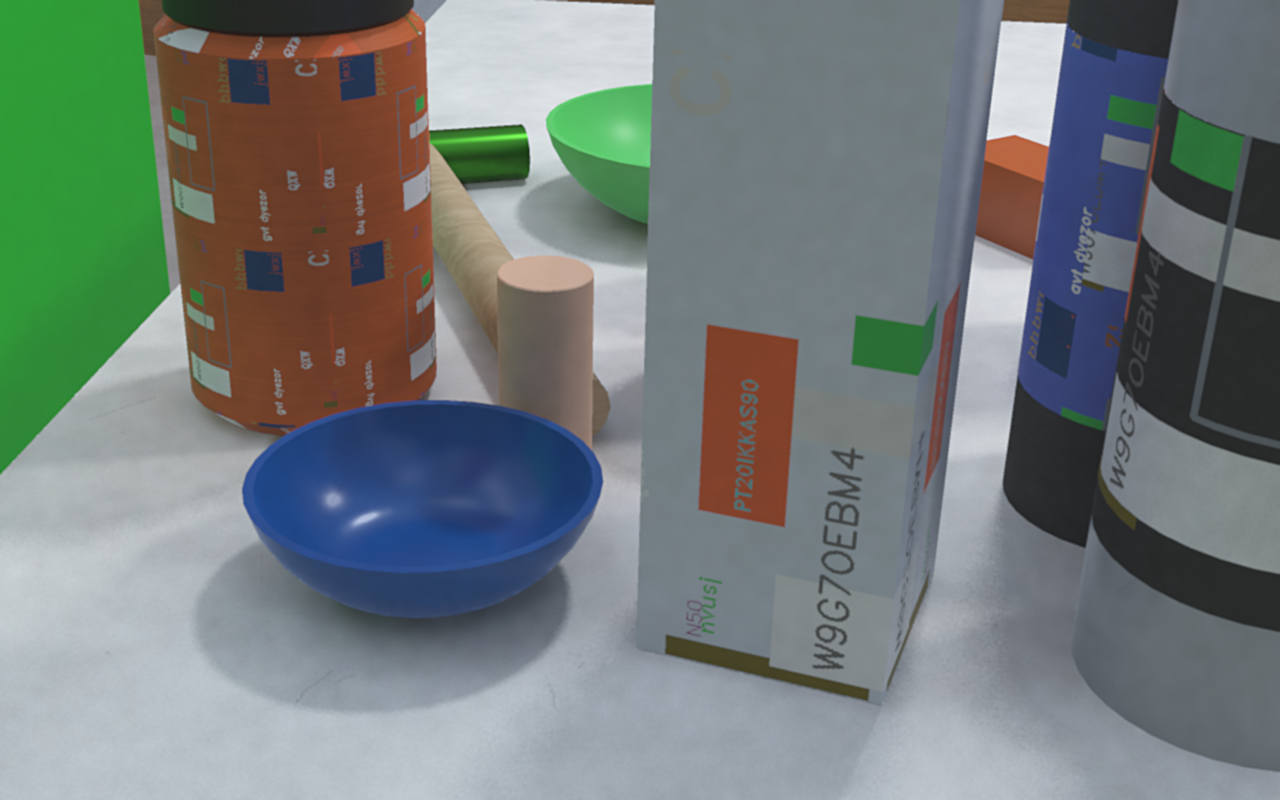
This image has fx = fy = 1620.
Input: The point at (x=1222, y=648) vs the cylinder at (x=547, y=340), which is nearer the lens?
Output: The point at (x=1222, y=648).
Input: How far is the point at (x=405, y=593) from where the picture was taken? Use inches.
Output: 16.4 inches.
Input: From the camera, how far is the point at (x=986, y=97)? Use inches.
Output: 15.9 inches.
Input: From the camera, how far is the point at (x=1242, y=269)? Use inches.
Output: 14.0 inches.
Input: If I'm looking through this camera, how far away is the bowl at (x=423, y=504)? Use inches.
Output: 19.4 inches.
